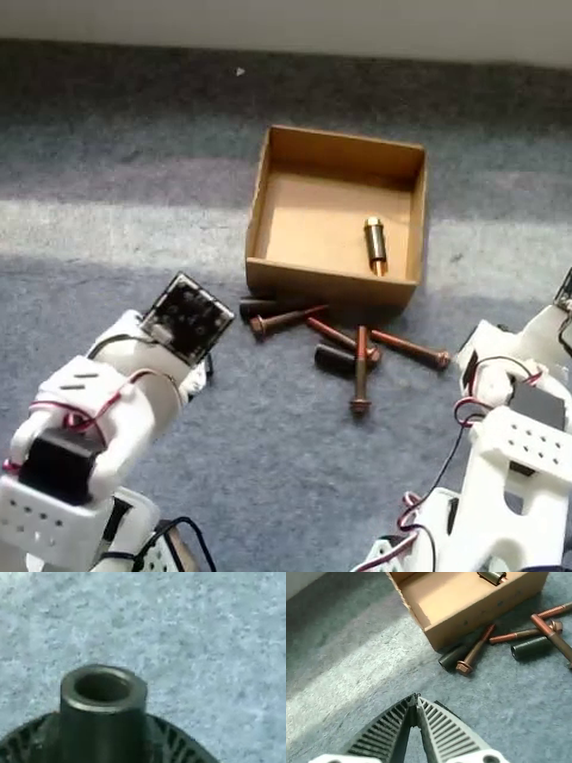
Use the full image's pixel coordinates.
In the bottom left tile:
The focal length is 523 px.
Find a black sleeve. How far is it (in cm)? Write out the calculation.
Position in the image: (99, 760)
Endpoints: (60, 746), (145, 759)
Size in the image = sqrt((145 - 60)^2 + (759 - 746)^2) = 86 px
Physical size: about 1.9 cm
Distance from the camera = focal length * physical size / size in the image = 523 * 1.9 / 86 = 11.6 cm
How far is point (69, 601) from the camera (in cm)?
18.1
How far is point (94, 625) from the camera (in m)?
0.178
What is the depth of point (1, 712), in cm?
17.7
